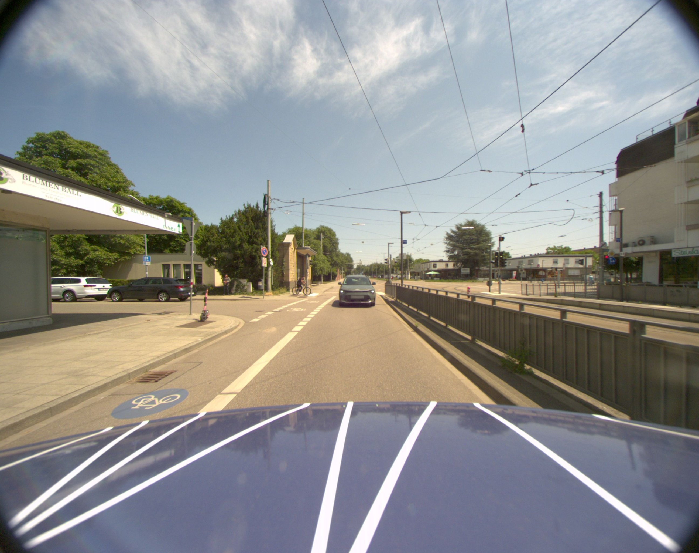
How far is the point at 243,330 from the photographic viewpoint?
7879 mm

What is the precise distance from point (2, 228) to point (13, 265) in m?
0.90

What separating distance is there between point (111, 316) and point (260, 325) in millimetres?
6340

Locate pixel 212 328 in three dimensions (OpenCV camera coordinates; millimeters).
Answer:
(-4465, 1576, 7909)

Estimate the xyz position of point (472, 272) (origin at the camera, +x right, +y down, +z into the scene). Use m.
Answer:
(37.28, -2.08, 75.45)

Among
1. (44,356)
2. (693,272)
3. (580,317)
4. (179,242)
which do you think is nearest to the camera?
(44,356)

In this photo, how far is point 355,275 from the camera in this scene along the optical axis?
581 inches

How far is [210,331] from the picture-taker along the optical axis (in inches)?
290

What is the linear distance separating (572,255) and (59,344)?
89661 millimetres

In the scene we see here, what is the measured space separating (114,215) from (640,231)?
32.7m

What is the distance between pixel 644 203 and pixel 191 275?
1555 inches

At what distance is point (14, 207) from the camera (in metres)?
5.37

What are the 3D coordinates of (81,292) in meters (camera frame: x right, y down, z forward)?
(-15.22, 0.74, 13.84)

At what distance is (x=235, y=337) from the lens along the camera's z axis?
709 centimetres

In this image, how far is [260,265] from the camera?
18.5 metres

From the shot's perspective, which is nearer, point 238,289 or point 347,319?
point 347,319

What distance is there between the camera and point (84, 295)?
45.5 ft

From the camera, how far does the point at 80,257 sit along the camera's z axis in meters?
21.0

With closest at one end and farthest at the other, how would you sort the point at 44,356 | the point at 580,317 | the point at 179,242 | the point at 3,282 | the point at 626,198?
the point at 44,356
the point at 3,282
the point at 580,317
the point at 626,198
the point at 179,242

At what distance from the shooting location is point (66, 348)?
5.49 meters

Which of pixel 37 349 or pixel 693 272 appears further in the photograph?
pixel 693 272

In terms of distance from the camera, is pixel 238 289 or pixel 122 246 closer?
pixel 238 289

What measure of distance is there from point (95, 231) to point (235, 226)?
9880 millimetres
